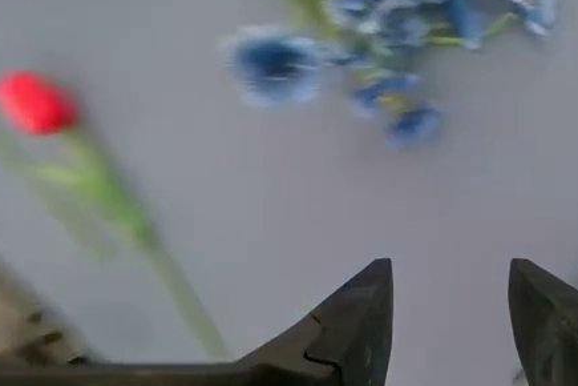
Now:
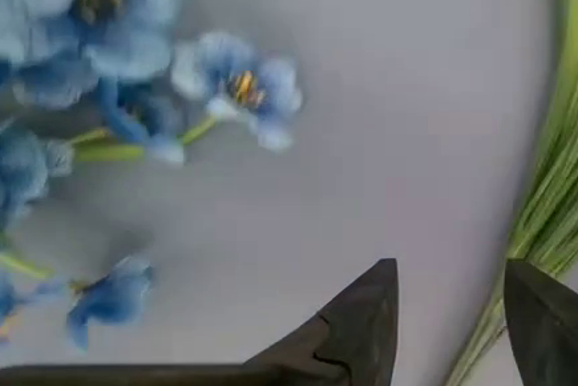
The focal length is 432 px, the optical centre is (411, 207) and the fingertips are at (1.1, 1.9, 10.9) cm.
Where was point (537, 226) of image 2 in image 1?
out of view
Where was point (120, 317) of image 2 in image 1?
[416, 130]
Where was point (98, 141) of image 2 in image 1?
[445, 29]
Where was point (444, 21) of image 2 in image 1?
out of view
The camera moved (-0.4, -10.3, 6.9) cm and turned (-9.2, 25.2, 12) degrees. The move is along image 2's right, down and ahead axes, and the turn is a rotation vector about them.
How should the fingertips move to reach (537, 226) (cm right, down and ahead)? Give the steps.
Match in image 1: out of view, so can't triangulate
Depth by eye ~ 15.8 cm
Right of the camera = (x - centre x) * depth / focal length = (537 - 411) * 15.8 / 432 = 4.6 cm
Down from the camera = (y - centre y) * depth / focal length = (226 - 207) * 15.8 / 432 = 0.7 cm
Offset = (right, down, depth) - fingertips = (4.6, 0.7, 15.8) - (1.1, 1.9, 10.9) = (3.5, -1.2, 4.9) cm
Would closing now pinch that exact spot? no
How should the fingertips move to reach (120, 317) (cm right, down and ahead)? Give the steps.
Match in image 1: (416, 130)
Lens distortion: small
Corrected for the turn = (416, 130) rotated by (9.2, -25.2, -12) degrees = (182, 65)
Shift in y = 65 - 317 = -252 px
Pixels from centre = 65 - 207 = -142 px
Depth = (focal length * move down - pixels from centre * move ahead) / shift = (432 * (-10.3) - (-142) * 6.9) / (-252) = (-4449.6 - (-979.8)) / (-252) = -3469.8 / (-252) = 13.8 cm
Right of the camera = (x - centre x) * depth / focal length = (120 - 411) * 13.8 / 432 = -9.3 cm
Down from the camera = (y - centre y) * depth / focal length = (317 - 207) * 13.8 / 432 = 3.5 cm
Offset = (right, down, depth) - fingertips = (-9.3, 3.5, 13.8) - (1.1, 1.9, 10.9) = (-10.4, 1.6, 2.9) cm
Would closing now pinch that exact spot? no
